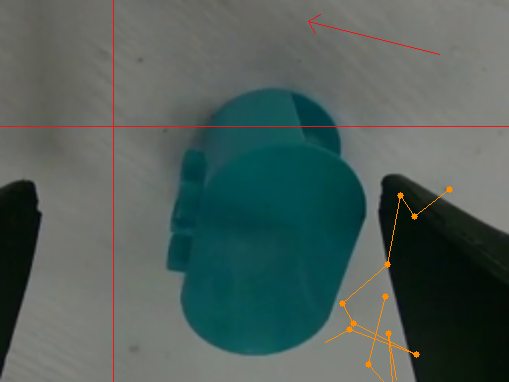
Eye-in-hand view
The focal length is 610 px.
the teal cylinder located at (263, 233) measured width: 1.7 inches
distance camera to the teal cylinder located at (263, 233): 5.5 inches
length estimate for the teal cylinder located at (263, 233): 2.7 inches
